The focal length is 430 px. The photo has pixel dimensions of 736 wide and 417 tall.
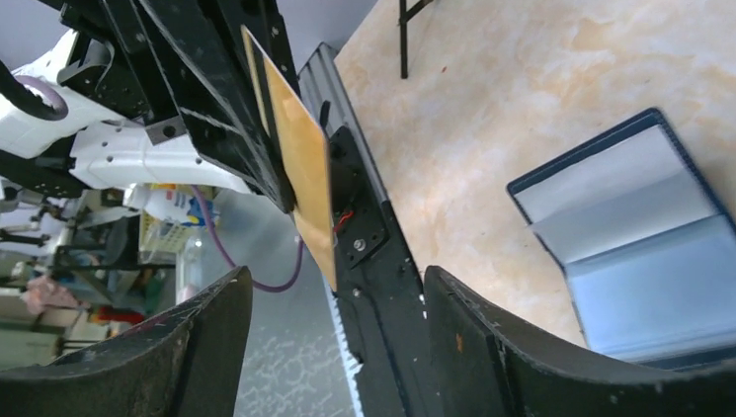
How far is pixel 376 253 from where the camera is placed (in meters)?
0.477

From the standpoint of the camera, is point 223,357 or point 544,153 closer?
point 223,357

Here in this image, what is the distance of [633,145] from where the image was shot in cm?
26.3

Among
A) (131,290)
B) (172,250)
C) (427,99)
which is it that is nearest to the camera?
(427,99)

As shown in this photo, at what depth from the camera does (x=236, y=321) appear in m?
0.122

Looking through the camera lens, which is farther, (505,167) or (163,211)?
(163,211)

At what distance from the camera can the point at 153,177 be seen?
0.453 meters

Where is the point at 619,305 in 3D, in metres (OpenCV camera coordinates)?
(0.162, 0.063, 0.280)

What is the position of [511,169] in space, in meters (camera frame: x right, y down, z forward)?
(0.126, -0.034, 0.382)

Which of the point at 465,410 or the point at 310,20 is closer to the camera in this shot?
the point at 465,410

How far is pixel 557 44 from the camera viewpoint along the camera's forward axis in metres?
0.380

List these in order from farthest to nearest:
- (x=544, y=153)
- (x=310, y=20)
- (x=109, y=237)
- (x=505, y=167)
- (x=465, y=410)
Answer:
(x=109, y=237) → (x=310, y=20) → (x=505, y=167) → (x=544, y=153) → (x=465, y=410)

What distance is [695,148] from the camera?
0.283 metres

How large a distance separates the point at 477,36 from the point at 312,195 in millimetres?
387

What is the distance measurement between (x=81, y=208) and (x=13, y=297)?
1020 millimetres

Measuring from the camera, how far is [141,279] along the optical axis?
3242 millimetres

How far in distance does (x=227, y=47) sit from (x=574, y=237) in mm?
247

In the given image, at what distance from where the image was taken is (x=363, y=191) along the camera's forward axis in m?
0.514

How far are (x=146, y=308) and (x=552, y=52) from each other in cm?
374.5

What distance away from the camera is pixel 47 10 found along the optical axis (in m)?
0.550

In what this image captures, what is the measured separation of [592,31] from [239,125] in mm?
329

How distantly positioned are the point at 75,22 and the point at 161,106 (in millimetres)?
100

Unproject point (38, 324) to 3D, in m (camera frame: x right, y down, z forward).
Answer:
(-2.596, 0.913, 3.201)
